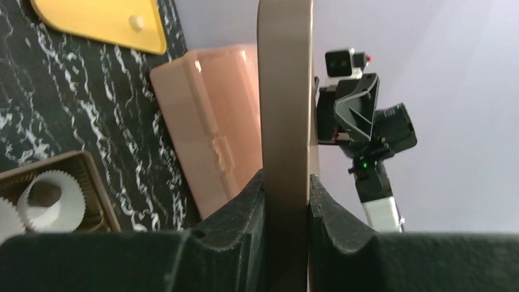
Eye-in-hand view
<question>State the lateral offset of the brown box at [73, 162] with respect to the gripper tips. Measure in inches.</question>
<answer>10.6 inches to the left.</answer>
<question>How far must the end effector move forward until its tips are level with the brown box at [73, 162] (inches)?</question>
<answer>5.3 inches.</answer>
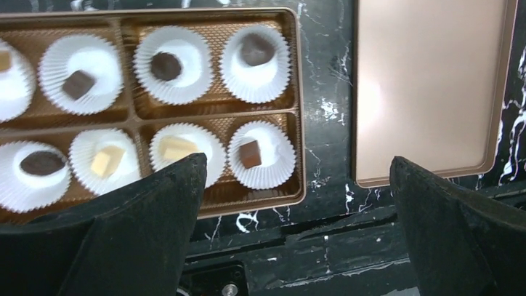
<question>State the lateral offset of the chocolate at [43, 163] with respect to the gripper tips. Measure in inches.</question>
<answer>10.2 inches to the left.</answer>
<question>How far must the end effector move forward until its tips are level with the tan chunk at [107, 159] (inches)?</question>
<answer>3.6 inches.</answer>
